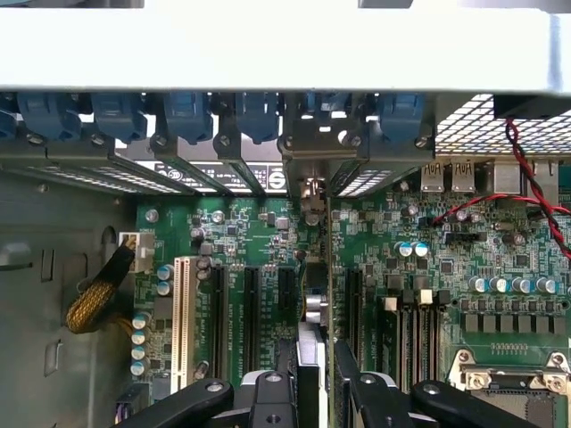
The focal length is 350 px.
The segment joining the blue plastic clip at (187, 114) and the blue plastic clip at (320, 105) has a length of 3.9 centimetres.
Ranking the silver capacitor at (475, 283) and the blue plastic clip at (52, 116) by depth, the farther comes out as the silver capacitor.
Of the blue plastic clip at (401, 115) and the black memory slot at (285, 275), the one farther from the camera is the black memory slot.
